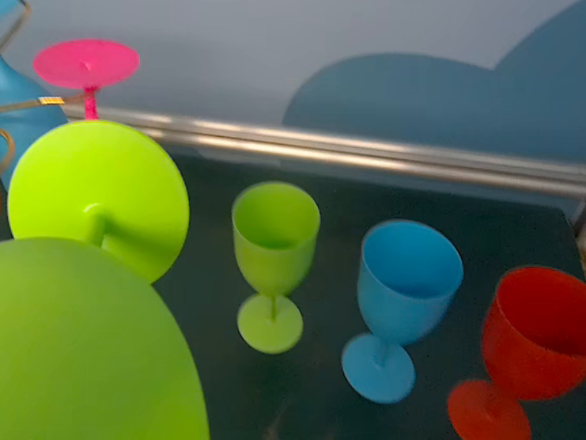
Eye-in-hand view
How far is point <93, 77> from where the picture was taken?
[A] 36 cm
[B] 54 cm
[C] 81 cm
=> A
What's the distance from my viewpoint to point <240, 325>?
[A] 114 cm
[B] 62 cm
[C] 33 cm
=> B
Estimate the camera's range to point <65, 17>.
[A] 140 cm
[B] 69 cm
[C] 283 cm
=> B
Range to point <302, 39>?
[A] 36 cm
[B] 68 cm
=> B
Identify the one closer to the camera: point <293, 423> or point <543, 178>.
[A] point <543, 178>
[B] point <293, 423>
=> B
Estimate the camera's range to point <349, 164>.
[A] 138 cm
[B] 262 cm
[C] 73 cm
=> C
